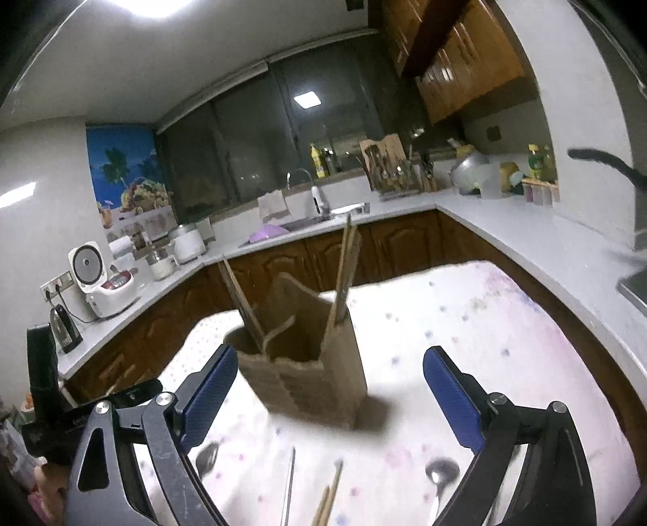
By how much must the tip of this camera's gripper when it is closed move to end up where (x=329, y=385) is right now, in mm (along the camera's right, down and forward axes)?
(0, 70, 103)

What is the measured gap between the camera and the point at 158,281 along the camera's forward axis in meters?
1.359

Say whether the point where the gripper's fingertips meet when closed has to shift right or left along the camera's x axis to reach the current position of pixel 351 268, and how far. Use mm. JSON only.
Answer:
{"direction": "right", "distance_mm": 22}

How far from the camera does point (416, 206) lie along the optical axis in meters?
1.138

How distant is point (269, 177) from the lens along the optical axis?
187.3 cm

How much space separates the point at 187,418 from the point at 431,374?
0.099 metres

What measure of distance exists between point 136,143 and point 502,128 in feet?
9.328

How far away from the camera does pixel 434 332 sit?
1.241 feet

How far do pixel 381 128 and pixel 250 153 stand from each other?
1.074 m

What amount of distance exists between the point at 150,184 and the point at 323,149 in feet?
5.257

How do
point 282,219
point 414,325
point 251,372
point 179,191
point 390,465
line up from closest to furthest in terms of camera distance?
point 390,465 < point 251,372 < point 414,325 < point 282,219 < point 179,191

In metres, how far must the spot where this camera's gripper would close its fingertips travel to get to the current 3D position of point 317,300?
0.144

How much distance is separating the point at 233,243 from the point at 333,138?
43.05 inches

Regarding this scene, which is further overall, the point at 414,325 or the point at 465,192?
the point at 465,192

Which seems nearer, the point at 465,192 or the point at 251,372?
the point at 251,372

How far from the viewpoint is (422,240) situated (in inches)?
47.31

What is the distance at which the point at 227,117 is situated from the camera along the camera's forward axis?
67.64 inches

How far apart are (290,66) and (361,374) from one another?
2.230 metres

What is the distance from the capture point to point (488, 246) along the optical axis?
1.923ft

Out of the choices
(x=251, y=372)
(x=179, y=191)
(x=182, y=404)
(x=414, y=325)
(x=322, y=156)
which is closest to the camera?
(x=182, y=404)

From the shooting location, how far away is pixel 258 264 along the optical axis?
140.1cm

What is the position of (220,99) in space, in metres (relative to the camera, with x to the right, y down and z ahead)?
(-0.963, -1.597, 1.647)

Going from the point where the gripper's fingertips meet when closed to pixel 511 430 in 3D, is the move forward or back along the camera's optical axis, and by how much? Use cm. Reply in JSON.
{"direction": "back", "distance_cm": 8.0}

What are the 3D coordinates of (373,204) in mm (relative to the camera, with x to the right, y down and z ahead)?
(284, -464, 1510)

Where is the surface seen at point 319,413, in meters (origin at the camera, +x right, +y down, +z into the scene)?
(-0.011, 0.164, 0.270)

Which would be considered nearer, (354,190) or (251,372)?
(251,372)

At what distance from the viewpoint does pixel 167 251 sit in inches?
59.20
